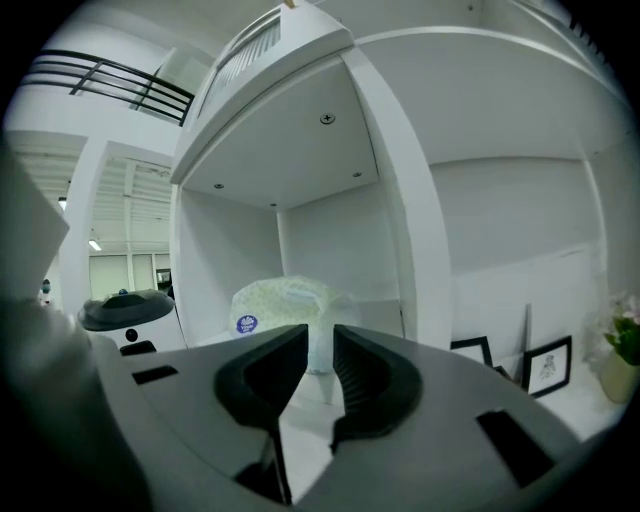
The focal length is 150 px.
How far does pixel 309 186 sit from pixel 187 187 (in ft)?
0.663

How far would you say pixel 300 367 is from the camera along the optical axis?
0.298ft

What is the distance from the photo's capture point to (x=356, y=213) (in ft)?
0.953

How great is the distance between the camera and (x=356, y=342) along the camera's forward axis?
73mm

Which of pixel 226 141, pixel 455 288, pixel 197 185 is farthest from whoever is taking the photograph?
pixel 455 288

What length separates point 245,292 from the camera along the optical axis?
0.522 ft

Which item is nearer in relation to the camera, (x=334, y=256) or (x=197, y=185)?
(x=197, y=185)

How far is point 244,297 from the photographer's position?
15.8 cm

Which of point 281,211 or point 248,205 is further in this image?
point 281,211

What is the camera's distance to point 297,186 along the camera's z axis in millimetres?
255

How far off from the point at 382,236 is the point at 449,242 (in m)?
0.131

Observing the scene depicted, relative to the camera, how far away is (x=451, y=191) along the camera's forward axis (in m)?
0.223

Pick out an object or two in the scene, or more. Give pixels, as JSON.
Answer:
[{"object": "pack", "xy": [276, 300]}]

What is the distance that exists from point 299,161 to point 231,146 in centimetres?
8.8

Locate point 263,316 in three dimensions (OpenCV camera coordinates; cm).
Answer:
(-6.0, 6.7, 14.7)

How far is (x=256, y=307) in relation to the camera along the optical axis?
0.152m

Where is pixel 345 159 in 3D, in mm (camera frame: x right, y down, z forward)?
(35, -131, 190)

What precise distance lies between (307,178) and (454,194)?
0.909 ft
